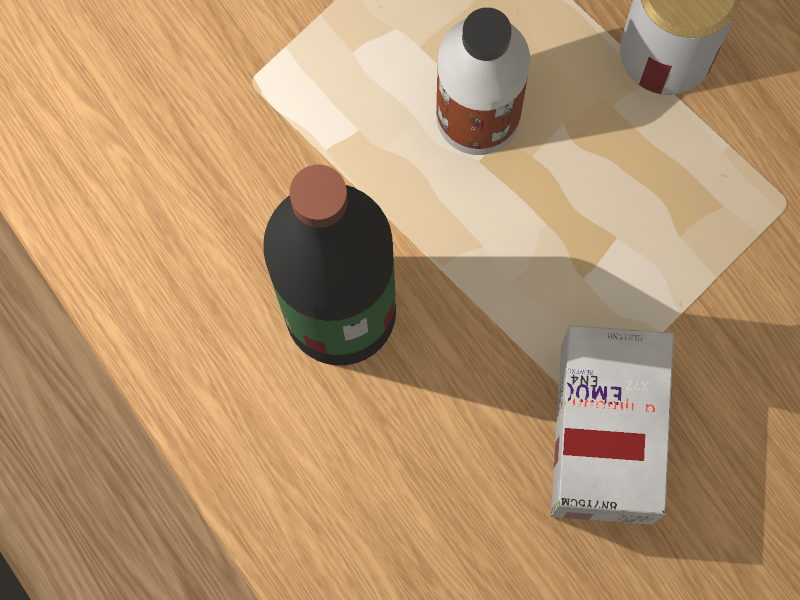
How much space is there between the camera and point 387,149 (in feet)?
4.249

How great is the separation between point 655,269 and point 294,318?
0.272m

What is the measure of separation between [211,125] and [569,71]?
0.831 feet

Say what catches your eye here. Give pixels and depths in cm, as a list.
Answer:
- box (613,425): 118.3 cm

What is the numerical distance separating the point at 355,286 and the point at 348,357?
173mm

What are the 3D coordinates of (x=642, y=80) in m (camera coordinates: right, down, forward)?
(0.167, -0.152, 1.287)

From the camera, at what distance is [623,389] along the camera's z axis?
3.896ft

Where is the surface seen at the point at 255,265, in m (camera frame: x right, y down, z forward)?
(-0.099, -0.024, 1.279)

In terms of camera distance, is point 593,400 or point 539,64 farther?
point 539,64

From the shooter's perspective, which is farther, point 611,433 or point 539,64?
point 539,64

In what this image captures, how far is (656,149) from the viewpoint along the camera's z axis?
1.294 m

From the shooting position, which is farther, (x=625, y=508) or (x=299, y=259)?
(x=625, y=508)

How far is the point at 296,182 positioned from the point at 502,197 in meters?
0.333

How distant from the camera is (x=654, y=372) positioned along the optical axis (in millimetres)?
1190

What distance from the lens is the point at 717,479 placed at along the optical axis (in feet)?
4.086

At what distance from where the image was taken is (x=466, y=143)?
1.272 m

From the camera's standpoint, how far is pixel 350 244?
3.424ft

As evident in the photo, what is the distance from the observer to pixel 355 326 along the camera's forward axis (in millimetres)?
1147
